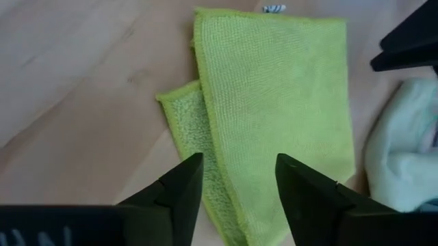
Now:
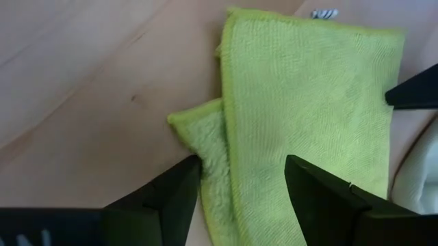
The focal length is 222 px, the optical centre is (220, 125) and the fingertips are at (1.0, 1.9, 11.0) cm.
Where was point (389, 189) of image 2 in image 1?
[358, 155]
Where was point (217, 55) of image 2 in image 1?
[191, 45]
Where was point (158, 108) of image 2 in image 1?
[148, 87]
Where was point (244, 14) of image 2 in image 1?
[209, 12]
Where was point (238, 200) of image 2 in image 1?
[222, 161]
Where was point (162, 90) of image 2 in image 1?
[150, 73]
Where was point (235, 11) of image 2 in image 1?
[200, 10]
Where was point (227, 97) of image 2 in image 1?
[203, 80]
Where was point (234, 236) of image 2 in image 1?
[222, 193]
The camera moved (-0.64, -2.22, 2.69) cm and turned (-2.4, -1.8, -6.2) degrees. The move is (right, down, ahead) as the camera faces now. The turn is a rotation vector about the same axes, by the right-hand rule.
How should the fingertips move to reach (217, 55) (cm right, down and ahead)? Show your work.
Match in image 1: (191, 45)
Lens distortion: small
Without the rotation = (191, 45) rotated by (2.4, 1.8, 6.2) degrees = (207, 32)
Disparity in y = 32 - 55 = -23 px
Pixels from centre = 32 - 125 = -93 px
Depth = (focal length × move down - pixels from centre × move ahead) / disparity = (222 × (-2.22) - (-93) × 2.69) / (-23) = (-492.84 - (-250.17)) / (-23) = -242.67 / (-23) = 10.6 cm
Right of the camera = (x - centre x) × depth / focal length = (217 - 220) × 10.6 / 222 = -0.1 cm
Down from the camera = (y - centre y) × depth / focal length = (55 - 125) × 10.6 / 222 = -3.3 cm
From the fingertips = (right, down, depth) - fingertips = (-0.1, -3.3, 10.6) - (1.0, 1.9, 11.0) = (-1.1, -5.2, -0.4) cm
Between the fingers? no
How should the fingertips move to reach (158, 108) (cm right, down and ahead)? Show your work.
Match in image 1: (148, 87)
Lens distortion: small
Without the rotation = (148, 87) rotated by (2.4, 1.8, 6.2) degrees = (160, 71)
Disparity in y = 71 - 108 = -37 px
Pixels from centre = 71 - 125 = -54 px
Depth = (focal length × move down - pixels from centre × move ahead) / disparity = (222 × (-2.22) - (-54) × 2.69) / (-37) = (-492.84 - (-145.26)) / (-37) = -347.58 / (-37) = 9.4 cm
Right of the camera = (x - centre x) × depth / focal length = (158 - 220) × 9.4 / 222 = -2.6 cm
Down from the camera = (y - centre y) × depth / focal length = (108 - 125) × 9.4 / 222 = -0.7 cm
From the fingertips = (right, down, depth) - fingertips = (-2.6, -0.7, 9.4) - (1.0, 1.9, 11.0) = (-3.6, -2.6, -1.6) cm
Between the fingers? no
